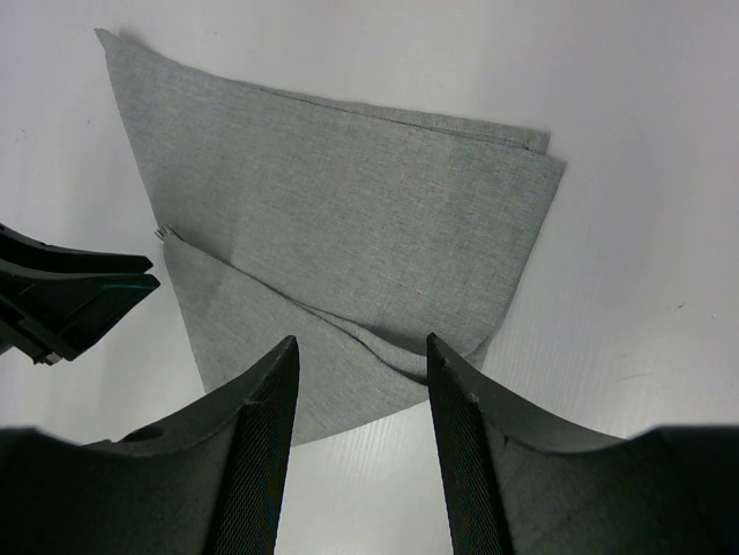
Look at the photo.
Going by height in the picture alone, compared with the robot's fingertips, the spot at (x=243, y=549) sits lower.
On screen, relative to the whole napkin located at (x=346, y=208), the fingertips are lower.
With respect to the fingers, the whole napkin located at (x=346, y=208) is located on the left.
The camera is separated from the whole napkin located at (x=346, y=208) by 366 mm.
